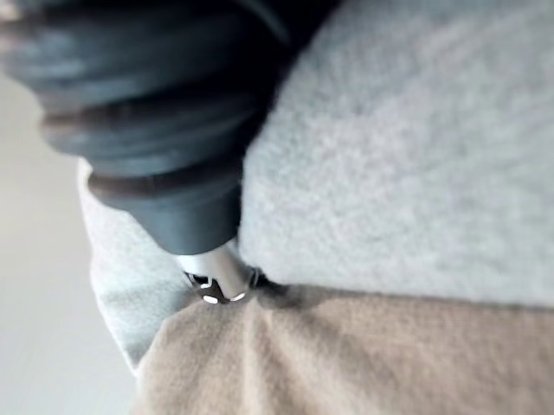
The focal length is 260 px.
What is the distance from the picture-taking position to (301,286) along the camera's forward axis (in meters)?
0.080

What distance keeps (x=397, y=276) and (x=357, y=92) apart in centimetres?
3.7

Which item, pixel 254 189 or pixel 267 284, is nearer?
pixel 254 189

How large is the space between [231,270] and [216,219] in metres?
0.021

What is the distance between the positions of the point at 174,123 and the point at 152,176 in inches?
0.61

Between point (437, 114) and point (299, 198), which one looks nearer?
point (437, 114)

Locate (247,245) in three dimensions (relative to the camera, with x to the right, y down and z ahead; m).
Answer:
(-0.007, 0.008, 0.079)

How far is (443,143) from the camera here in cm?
4.2

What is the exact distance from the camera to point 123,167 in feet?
0.197

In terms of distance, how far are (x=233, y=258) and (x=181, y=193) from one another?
0.030 m

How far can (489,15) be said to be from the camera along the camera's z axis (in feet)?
0.111

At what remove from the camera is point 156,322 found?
0.371 feet

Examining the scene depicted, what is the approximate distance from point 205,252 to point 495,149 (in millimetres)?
69

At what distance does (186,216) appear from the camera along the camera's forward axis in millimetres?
68

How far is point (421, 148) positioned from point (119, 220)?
94 mm

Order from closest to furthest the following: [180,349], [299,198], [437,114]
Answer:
[437,114] < [299,198] < [180,349]

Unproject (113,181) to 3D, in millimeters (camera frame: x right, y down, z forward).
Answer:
(-38, -9, 64)

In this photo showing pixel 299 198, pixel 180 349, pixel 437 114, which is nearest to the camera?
pixel 437 114

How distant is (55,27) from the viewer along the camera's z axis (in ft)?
0.138

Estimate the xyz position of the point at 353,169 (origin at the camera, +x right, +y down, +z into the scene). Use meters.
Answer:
(0.017, -0.009, 0.052)

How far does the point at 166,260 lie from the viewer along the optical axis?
101 millimetres

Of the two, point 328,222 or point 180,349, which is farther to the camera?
point 180,349

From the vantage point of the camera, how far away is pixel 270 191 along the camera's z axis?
0.217 feet
